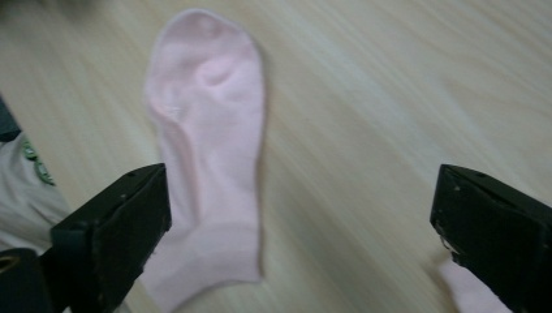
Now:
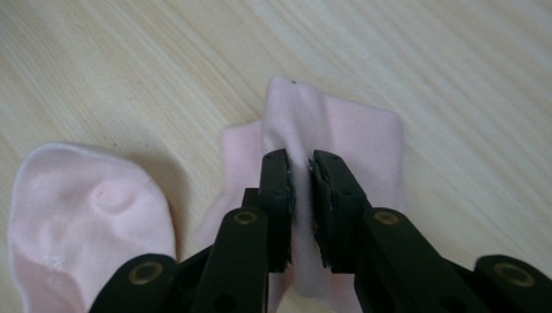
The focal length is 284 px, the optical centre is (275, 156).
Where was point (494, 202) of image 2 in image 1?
[518, 61]
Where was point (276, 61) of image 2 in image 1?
out of view
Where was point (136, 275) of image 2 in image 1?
on the gripper
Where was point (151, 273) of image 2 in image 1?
on the gripper
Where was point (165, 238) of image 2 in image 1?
[253, 101]
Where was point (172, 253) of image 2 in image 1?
[258, 112]
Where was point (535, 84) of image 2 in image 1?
out of view
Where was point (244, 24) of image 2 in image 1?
out of view
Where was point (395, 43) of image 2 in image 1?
out of view
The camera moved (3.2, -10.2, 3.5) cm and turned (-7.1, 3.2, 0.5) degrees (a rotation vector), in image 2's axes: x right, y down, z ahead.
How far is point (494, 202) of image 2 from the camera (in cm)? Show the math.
Same point in image 1: (518, 61)
Lens distortion: small
Corrected for the turn = (518, 61) rotated by (7.1, -3.2, -0.5) degrees = (502, 23)
Disparity in y = 23 - 202 = -179 px
Pixels from centre = 23 - 156 = -133 px
Depth = (focal length * move down - pixels from centre * move ahead) / disparity = (284 * (-10.2) - (-133) * 3.5) / (-179) = (-2896.8 - (-465.5)) / (-179) = -2431.3 / (-179) = 13.6 cm
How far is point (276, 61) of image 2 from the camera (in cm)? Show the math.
Same point in image 1: out of view, so can't triangulate
Depth by eye ≈ 14.8 cm
